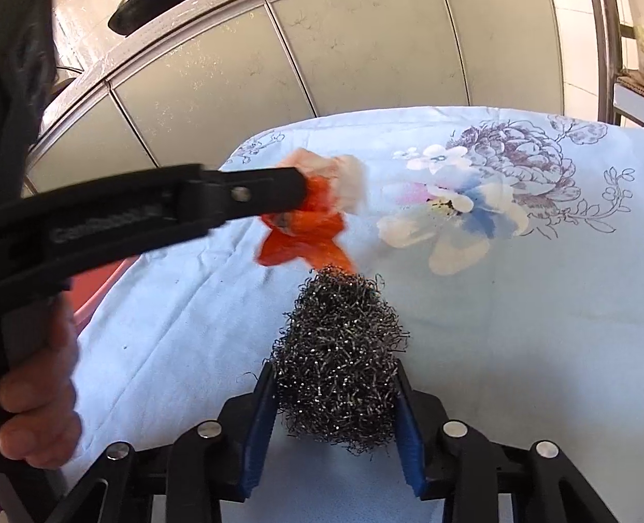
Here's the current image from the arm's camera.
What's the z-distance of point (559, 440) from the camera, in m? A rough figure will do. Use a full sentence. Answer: The camera sees point (559, 440) at a depth of 0.08 m.
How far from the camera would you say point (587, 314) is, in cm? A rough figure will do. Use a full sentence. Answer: In camera coordinates, point (587, 314) has a depth of 11 cm.
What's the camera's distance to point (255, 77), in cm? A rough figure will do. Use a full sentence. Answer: The range from the camera to point (255, 77) is 61 cm.
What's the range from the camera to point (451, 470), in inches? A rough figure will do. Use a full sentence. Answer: Point (451, 470) is at a depth of 2 in.
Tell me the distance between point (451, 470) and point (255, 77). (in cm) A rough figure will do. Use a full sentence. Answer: The straight-line distance between point (451, 470) and point (255, 77) is 74 cm.
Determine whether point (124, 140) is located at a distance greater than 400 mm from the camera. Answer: yes
